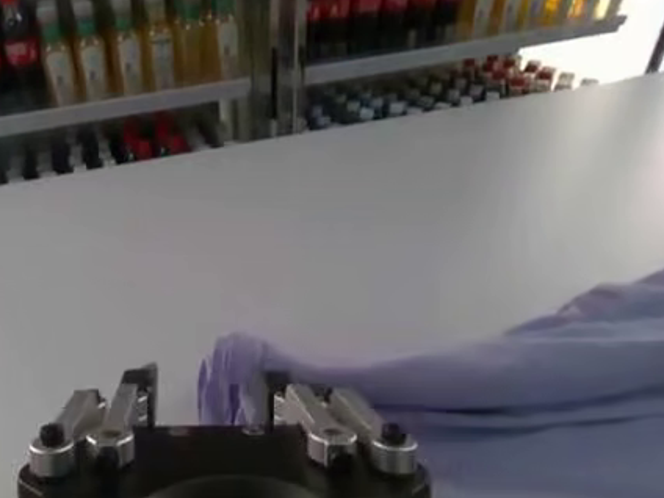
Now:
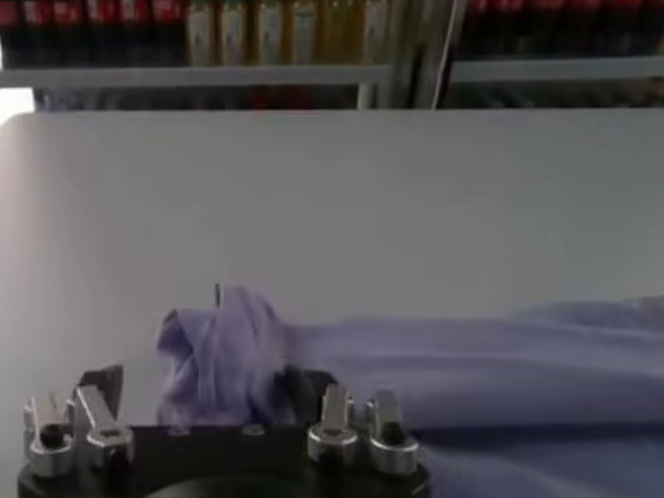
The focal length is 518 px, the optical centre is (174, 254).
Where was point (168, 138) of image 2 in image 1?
[76, 208]
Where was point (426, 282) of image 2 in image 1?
[385, 326]
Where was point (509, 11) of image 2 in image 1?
[339, 18]
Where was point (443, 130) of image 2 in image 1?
[334, 152]
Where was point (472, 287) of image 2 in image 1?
[425, 322]
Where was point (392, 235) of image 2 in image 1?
[335, 280]
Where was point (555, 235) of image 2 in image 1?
[467, 248]
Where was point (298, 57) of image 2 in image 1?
[161, 83]
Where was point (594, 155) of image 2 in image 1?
[463, 158]
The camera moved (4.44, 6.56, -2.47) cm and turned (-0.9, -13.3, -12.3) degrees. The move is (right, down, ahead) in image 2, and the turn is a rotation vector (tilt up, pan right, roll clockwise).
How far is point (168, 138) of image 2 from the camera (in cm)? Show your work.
In image 1: (76, 208)
Lens distortion: small
With the camera's turn undone = (76, 208) rotated by (0.9, 13.3, 12.3) degrees = (209, 194)
Shift in y = 194 - 138 = 56 px
Pixels from centre = 194 - 254 = -60 px
Depth = (focal length · move down - pixels from centre · move ahead) / shift = (518 · 6.56 - (-60) · (-2.47)) / 56 = (3398.08 - 148.2) / 56 = 3249.88 / 56 = 58.0 cm
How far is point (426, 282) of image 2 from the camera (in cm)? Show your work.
In image 1: (385, 326)
Lens distortion: small
With the camera's turn undone = (385, 326) rotated by (0.9, 13.3, 12.3) degrees = (518, 389)
Shift in y = 389 - 282 = 107 px
Pixels from centre = 389 - 254 = 135 px
Depth = (focal length · move down - pixels from centre · move ahead) / shift = (518 · 6.56 - 135 · (-2.47)) / 107 = (3398.08 - (-333.45)) / 107 = 3731.53 / 107 = 34.9 cm
